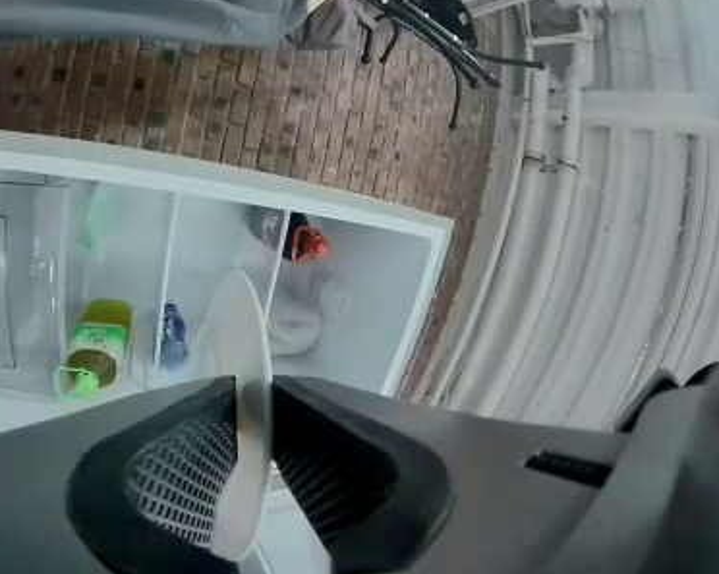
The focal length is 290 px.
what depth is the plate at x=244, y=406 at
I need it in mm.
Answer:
Roughly 106mm.
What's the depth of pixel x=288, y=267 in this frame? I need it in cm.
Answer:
The camera is 81.5cm from pixel x=288, y=267.
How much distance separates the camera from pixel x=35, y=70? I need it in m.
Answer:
The camera is 0.290m from pixel x=35, y=70.
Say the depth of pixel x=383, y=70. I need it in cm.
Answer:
It's roughly 93.0cm from the lens.
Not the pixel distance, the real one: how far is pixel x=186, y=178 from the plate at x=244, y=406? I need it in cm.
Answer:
I'd say 25.1cm.
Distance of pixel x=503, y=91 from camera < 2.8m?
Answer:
Yes
